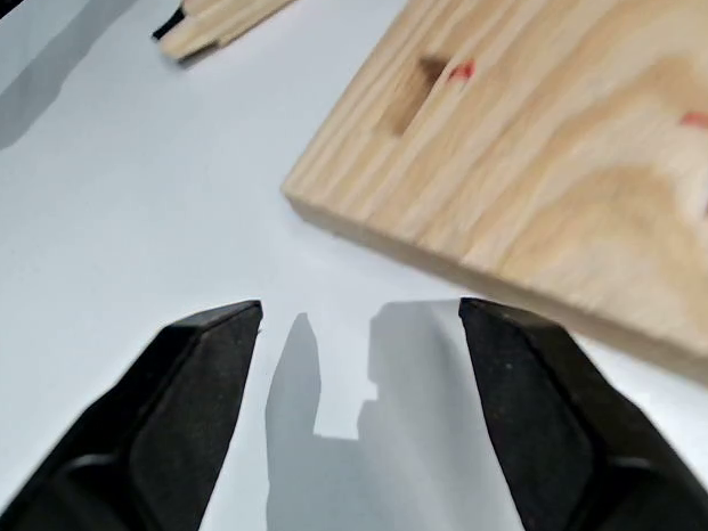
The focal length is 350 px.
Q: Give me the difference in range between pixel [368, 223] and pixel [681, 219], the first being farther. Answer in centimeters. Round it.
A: ~3 centimeters
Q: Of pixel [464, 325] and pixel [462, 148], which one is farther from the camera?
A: pixel [462, 148]
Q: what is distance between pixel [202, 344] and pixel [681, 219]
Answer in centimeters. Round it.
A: ~12 centimeters
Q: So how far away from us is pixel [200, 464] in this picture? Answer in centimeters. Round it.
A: ~6 centimeters
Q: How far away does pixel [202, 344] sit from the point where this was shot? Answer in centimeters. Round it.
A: ~7 centimeters
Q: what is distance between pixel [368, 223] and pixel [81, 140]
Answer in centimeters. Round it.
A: ~23 centimeters
